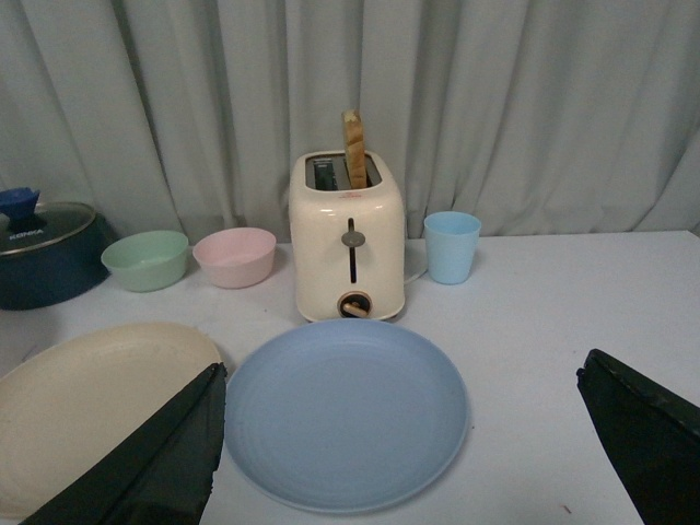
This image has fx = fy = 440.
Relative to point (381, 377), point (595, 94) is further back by 14.3 cm.
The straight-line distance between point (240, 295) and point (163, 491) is 53.9 cm.
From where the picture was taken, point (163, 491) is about 7.8 cm away.
